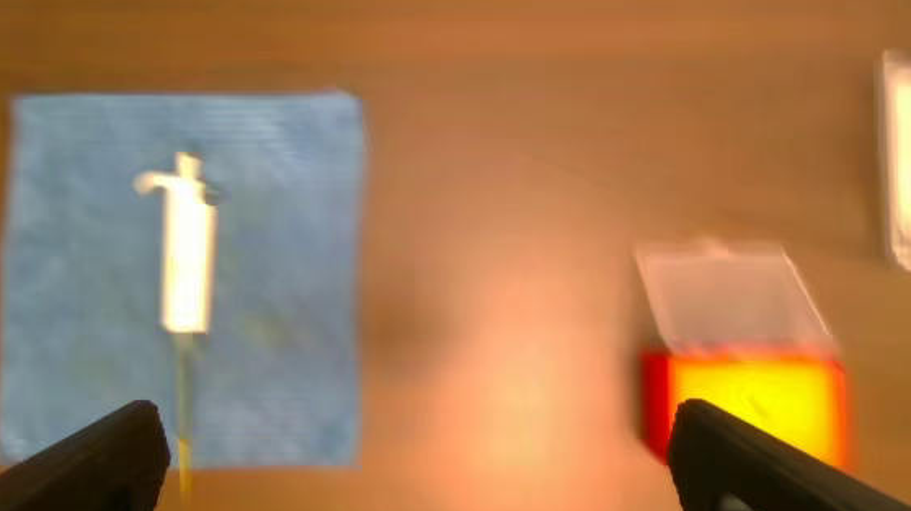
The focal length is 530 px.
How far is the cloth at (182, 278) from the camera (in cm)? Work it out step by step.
Actual span ~ 28.8 cm
Edge pixels: (1, 275), (354, 282)
Span in pixels = sqrt((354 - 1)**2 + (282 - 275)**2) = 353 px
Distance from the camera = focal length * actual span / span in pixels = 530 * 28.8 / 353 = 43.2 cm
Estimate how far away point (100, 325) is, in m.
0.428
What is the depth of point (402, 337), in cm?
43.5
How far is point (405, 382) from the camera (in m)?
0.433
